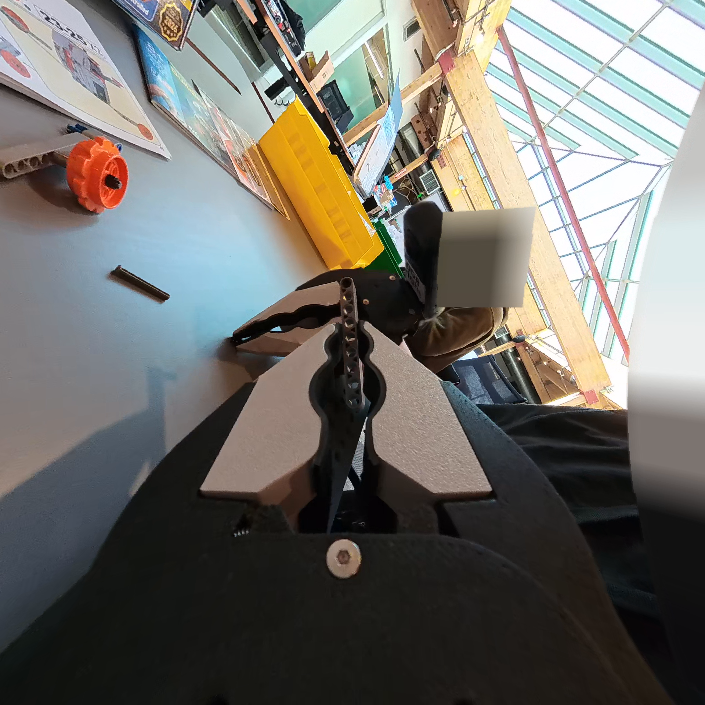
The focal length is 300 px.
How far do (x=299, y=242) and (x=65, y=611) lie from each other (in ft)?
1.598

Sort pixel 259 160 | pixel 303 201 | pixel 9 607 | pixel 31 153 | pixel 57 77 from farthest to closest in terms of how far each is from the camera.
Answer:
pixel 303 201 → pixel 259 160 → pixel 57 77 → pixel 31 153 → pixel 9 607

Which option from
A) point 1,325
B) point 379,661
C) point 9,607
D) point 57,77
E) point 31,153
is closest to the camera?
point 379,661

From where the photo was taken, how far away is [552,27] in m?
4.940

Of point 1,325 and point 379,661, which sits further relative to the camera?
point 1,325

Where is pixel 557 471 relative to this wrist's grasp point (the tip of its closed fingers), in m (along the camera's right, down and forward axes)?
(0.188, 0.124, 0.118)

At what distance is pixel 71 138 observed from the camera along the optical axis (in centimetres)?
17.5

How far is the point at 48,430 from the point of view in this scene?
4.58 inches

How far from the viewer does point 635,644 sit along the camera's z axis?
173 mm

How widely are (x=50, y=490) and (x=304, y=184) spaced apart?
568 mm

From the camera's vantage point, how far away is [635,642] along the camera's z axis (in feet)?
0.570

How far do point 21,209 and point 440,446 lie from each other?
0.706ft

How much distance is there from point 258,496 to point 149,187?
271 mm

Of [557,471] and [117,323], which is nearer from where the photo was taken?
[117,323]

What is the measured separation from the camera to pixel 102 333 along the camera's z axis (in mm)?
151

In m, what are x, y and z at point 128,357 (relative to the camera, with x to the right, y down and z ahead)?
(-0.119, 0.003, 0.157)

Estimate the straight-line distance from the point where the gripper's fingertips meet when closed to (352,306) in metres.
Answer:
0.010

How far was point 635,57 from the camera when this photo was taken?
172.44 inches

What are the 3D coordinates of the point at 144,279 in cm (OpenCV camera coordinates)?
(-13.2, -4.6, 18.8)

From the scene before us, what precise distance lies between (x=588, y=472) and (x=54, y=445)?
0.358 metres

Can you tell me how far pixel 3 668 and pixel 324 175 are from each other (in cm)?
60.9

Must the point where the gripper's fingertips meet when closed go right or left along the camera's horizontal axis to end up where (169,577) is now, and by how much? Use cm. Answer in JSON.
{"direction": "left", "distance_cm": 2.9}

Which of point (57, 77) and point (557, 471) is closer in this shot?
point (57, 77)

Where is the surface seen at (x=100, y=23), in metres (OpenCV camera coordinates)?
(-0.231, -0.301, 0.270)

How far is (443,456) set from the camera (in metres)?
0.072

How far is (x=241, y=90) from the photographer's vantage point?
2.034 ft

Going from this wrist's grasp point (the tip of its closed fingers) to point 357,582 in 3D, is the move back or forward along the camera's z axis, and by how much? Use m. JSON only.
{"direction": "back", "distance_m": 0.105}
